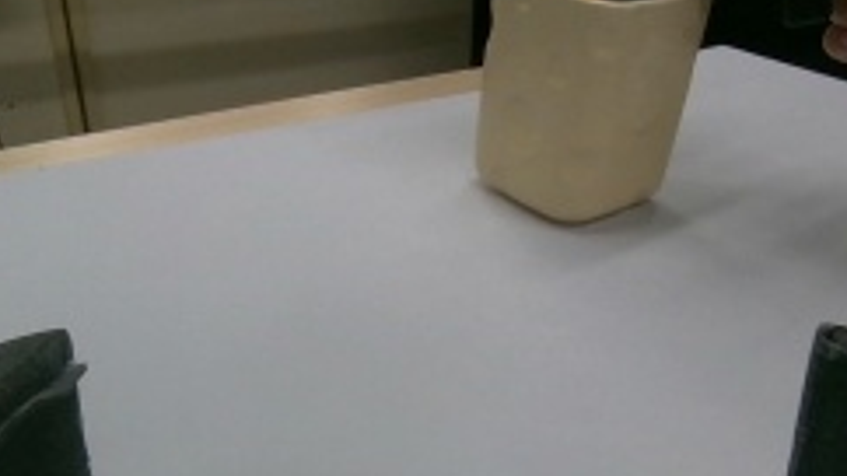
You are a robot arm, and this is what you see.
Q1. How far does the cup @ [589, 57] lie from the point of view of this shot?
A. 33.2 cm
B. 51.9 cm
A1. A

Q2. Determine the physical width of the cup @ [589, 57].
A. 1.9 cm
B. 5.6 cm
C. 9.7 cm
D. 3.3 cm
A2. C

